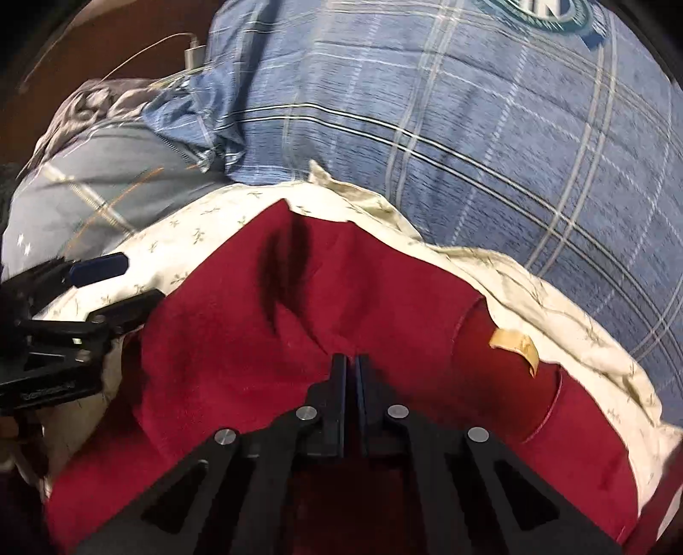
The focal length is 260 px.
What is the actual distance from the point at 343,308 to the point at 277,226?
7.2 centimetres

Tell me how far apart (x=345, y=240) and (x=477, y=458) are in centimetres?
16.1

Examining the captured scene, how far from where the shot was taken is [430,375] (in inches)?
5.64

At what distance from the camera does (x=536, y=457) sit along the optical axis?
0.105 metres

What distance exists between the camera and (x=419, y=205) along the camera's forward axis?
224 mm

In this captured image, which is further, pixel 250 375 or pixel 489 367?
pixel 489 367

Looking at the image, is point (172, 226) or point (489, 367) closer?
point (489, 367)

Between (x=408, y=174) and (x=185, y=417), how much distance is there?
9.66 inches

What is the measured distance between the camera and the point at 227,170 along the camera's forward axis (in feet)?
1.111

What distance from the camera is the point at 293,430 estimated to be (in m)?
0.068

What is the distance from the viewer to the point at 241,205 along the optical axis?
0.799 feet

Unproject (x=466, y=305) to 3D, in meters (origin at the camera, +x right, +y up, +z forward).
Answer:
(0.085, -0.011, 0.172)

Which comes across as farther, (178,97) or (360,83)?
(178,97)

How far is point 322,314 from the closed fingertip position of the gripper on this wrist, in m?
0.042

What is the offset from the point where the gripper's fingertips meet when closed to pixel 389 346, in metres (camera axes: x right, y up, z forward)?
(0.025, 0.003, 0.024)

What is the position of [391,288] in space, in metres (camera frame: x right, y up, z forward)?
(0.031, 0.001, 0.177)

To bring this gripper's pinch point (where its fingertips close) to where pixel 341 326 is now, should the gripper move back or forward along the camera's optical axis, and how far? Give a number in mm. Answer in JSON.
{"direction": "forward", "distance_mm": 28}

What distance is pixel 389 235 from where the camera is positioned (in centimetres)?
21.9

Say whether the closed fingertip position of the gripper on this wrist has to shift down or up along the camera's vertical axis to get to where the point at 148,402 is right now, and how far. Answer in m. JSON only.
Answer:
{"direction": "down", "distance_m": 0.025}

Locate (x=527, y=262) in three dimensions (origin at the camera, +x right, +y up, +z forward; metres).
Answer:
(0.154, 0.024, 0.183)

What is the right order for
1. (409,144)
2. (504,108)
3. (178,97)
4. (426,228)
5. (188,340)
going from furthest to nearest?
(178,97)
(426,228)
(409,144)
(504,108)
(188,340)

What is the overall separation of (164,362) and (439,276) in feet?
0.615

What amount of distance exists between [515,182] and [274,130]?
0.279 meters

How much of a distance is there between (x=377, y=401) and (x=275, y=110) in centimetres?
33.7

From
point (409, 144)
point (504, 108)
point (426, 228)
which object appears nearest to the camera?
point (504, 108)

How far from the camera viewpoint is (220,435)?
0.062 m

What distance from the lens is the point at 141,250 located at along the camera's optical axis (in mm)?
204
